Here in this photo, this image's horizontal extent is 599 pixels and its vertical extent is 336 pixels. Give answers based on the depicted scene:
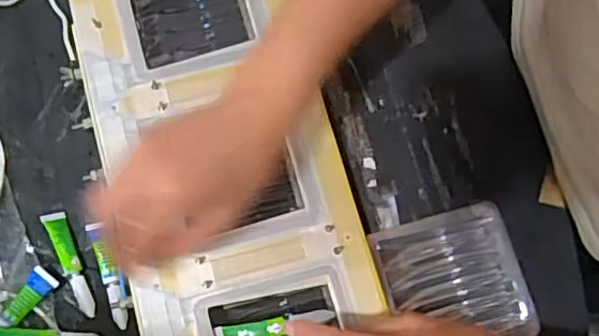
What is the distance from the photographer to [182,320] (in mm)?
424

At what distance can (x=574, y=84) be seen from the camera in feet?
1.469

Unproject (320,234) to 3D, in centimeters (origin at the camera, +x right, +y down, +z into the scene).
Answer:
(1.3, 4.8, 45.4)

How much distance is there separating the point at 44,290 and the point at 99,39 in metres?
0.193

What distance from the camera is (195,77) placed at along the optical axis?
47.4cm

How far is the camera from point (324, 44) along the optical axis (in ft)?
1.274

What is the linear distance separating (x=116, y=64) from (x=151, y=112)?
1.83 inches

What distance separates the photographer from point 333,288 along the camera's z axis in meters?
0.446

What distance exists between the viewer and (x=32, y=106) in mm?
496

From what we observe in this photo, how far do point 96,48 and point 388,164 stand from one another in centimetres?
27.0

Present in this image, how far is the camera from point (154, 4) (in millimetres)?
496

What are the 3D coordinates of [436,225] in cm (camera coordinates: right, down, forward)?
(9.9, 4.4, 48.5)

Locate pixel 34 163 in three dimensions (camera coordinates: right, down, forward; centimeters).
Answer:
(-21.1, -0.4, 48.1)

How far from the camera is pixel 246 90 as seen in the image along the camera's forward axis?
0.380 m

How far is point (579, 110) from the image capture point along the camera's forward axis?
1.480ft
